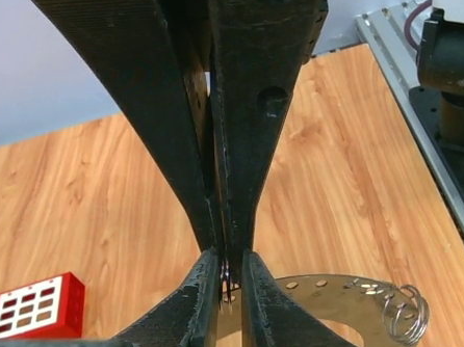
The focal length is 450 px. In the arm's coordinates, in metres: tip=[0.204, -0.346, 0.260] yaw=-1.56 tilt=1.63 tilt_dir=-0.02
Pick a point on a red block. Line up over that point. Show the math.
Red block: pixel (34, 312)
Going straight down, the gripper lands at: (230, 259)
Gap right in the image ≈ -0.276 m
Gap up in the image ≈ 0.137 m (as if seen from straight overhead; perspective puts the point's pixel below the landing spot)
Image right, in the arm's axes = (cos(yaw), sin(yaw)) = (cos(-1.56), sin(-1.56)) = (0.011, -1.000)
Image up, in the arm's axes = (-sin(yaw), cos(yaw)) = (1.000, 0.011)
Move = gap right × image right + gap up × image up = -0.276 × (0.011, -1.000) + 0.137 × (1.000, 0.011) = (0.134, 0.278) m
Goal = tip + move = (0.204, -0.346) + (0.134, 0.278) = (0.338, -0.068) m
Length of the move = √(0.134² + 0.278²) = 0.309 m
Already lined up (within 0.02 m)? 0.309 ≥ 0.02, so no
